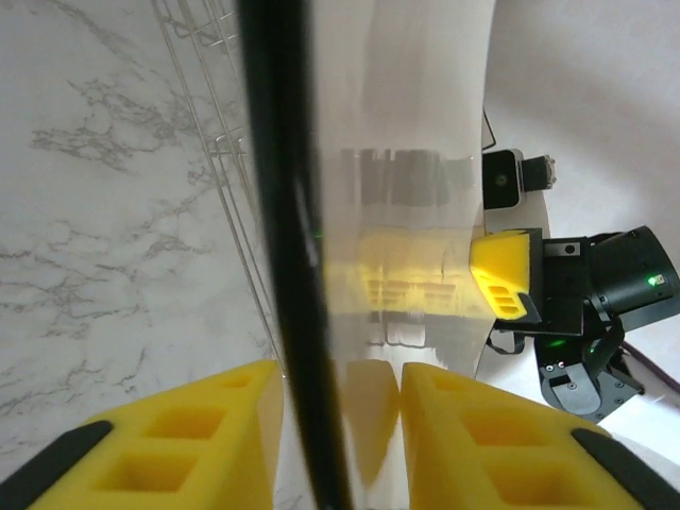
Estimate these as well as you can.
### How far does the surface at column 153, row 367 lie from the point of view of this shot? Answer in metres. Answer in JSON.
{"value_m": 0.268}

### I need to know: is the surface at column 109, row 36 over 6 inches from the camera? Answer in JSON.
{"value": true}

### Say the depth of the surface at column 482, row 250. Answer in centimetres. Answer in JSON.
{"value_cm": 22.9}

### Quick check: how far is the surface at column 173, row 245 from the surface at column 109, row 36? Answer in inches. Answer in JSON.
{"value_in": 6.3}

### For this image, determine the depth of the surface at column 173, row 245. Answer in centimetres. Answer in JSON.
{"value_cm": 30.8}

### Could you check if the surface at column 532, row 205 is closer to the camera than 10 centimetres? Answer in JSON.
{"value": false}

